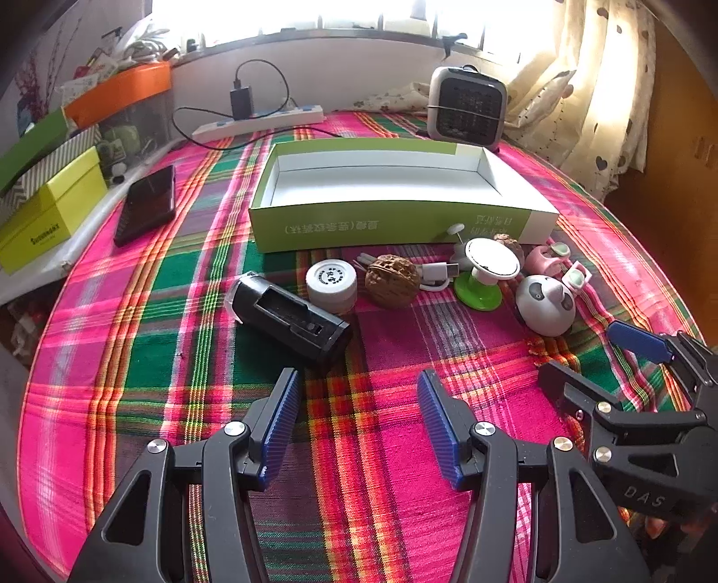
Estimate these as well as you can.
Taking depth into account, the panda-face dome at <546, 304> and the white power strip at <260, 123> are 0.510m apart.
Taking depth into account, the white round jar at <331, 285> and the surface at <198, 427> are 0.098m apart.
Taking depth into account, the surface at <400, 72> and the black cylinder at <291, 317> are 0.672m apart.
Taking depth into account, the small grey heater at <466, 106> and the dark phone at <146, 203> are 0.435m apart.
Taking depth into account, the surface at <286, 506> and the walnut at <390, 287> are 0.115m apart.
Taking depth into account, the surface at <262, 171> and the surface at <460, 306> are 0.175m apart.
